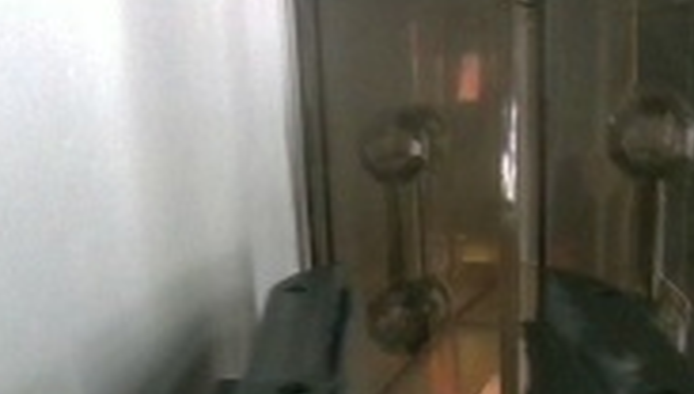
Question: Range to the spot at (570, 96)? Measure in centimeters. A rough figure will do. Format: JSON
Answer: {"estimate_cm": 12}

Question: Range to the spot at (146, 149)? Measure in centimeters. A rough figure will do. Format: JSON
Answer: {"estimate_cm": 9}

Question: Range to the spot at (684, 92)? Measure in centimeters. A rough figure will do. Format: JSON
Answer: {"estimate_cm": 11}

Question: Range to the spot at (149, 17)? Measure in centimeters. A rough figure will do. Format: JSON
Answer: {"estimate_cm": 9}

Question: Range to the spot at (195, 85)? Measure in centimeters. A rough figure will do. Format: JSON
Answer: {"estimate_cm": 10}

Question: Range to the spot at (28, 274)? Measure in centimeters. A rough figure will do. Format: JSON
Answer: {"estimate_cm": 8}

